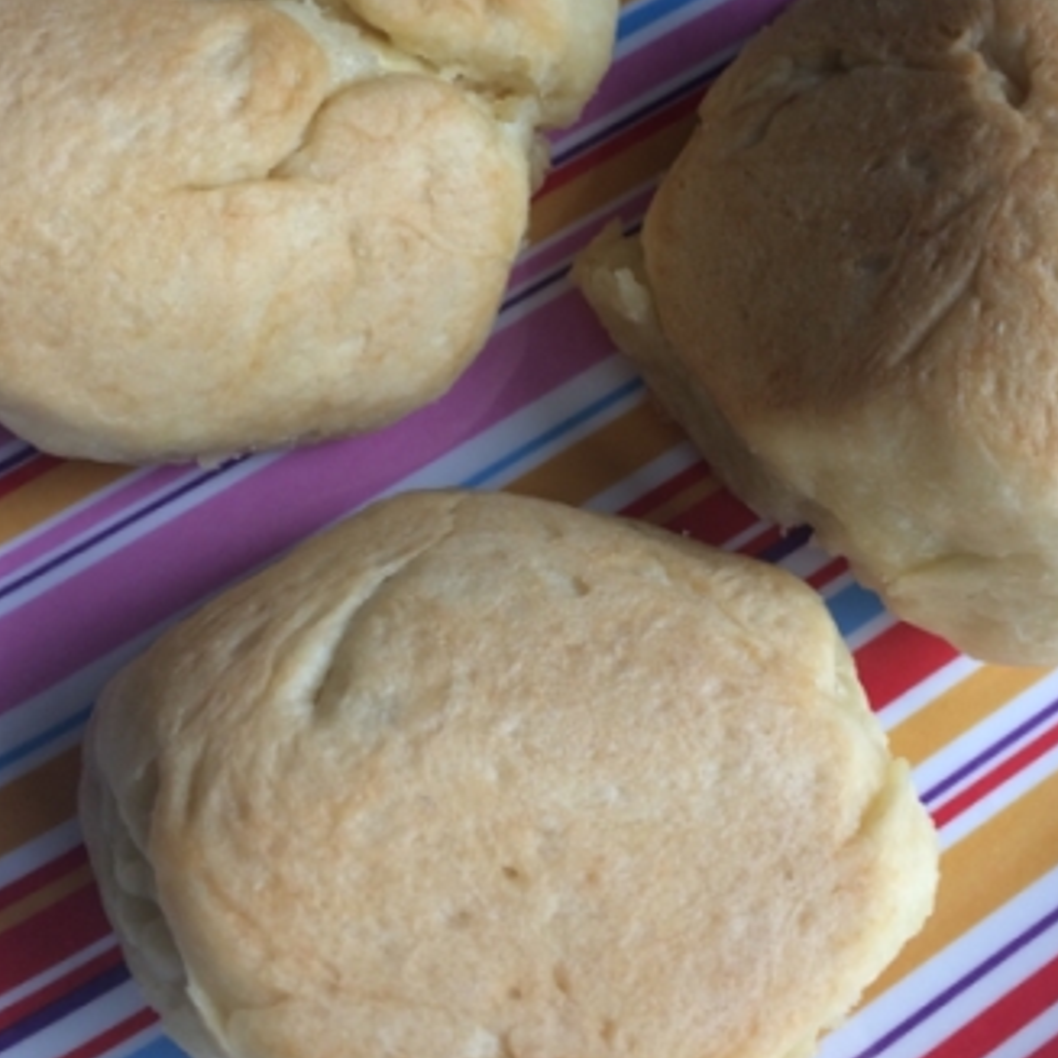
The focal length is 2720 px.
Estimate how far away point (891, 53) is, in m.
0.34
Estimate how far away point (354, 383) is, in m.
0.34
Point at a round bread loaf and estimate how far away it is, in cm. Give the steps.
Pixel: (503, 836)
Endpoints: (82, 810), (930, 855)
Size in the image = sqrt((930 - 82)^2 + (855 - 810)^2) = 849 px
Actual size ≈ 9.8 cm
Distance = focal length * actual size / size in the image = 2720 * 9.8 / 849 = 31.4 cm
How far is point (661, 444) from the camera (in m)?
0.37
